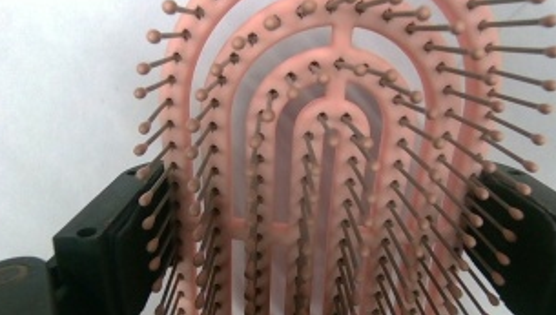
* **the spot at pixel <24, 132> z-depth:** 11.9 centimeters.
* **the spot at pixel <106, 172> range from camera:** 12.1 centimeters.
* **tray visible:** No.
